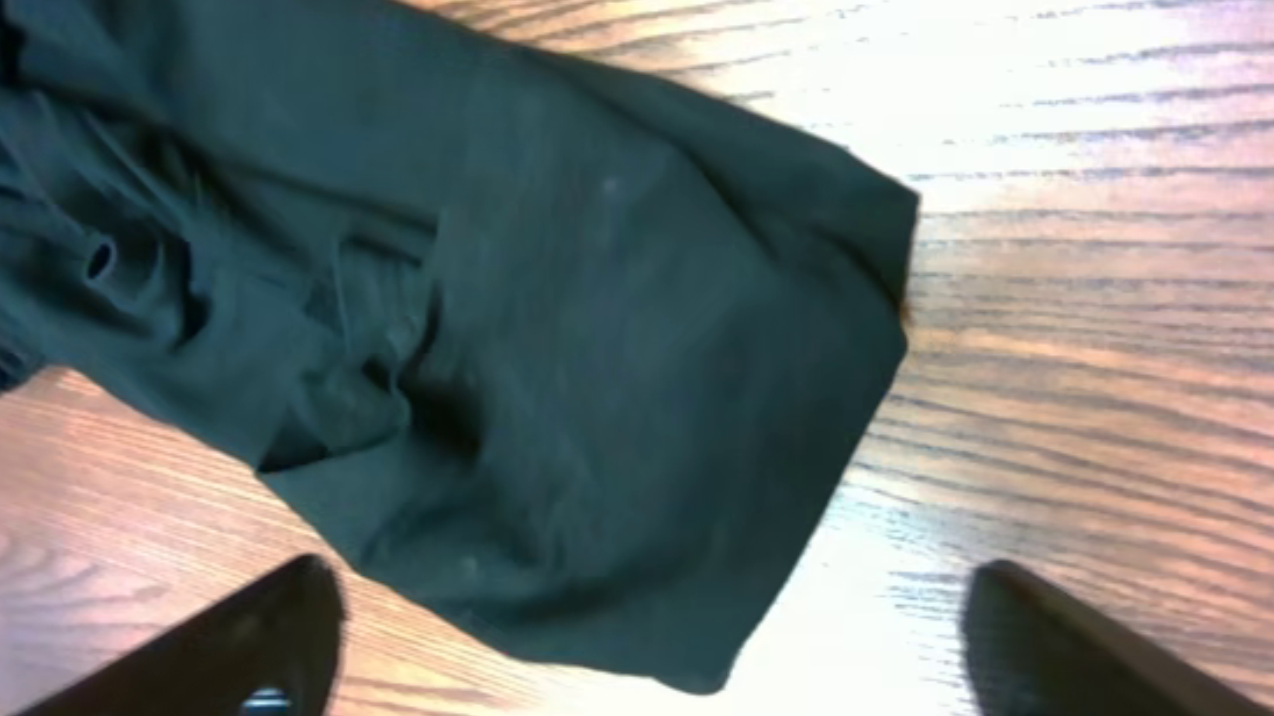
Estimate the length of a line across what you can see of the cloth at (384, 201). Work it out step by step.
Physical size ≈ 18.6 cm
Edges: (285, 497), (445, 21)
Apparent size = √((445 − 285)² + (497 − 21)²) = 502 px
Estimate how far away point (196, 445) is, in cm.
33.0
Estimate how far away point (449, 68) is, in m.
0.244
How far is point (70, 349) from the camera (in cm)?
31.9
